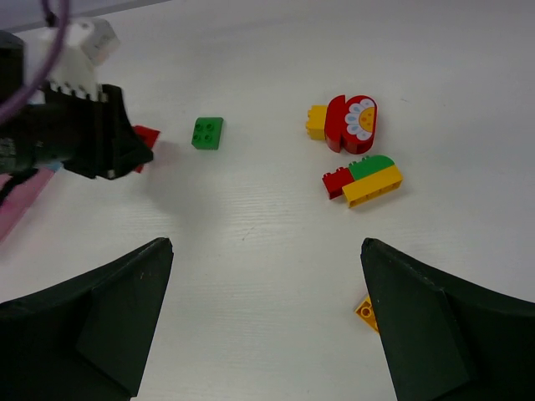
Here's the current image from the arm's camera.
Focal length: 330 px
Shifting the gripper to the camera's right: is that moving closer to the red lego at pixel (337, 180)?
Answer:
yes
Is the yellow brick at pixel (383, 181) closest to the left or right edge of the photo?
Answer:
right
If the red lego at pixel (337, 180) had been mistakenly moved to exactly where the green brick at pixel (206, 133) is, which way would it need to go back in the image, right or left?
Answer:
right
If the yellow brick at pixel (383, 181) is to end up where the green brick at pixel (206, 133) is now, must it go right or left in the camera view?
Answer:
left
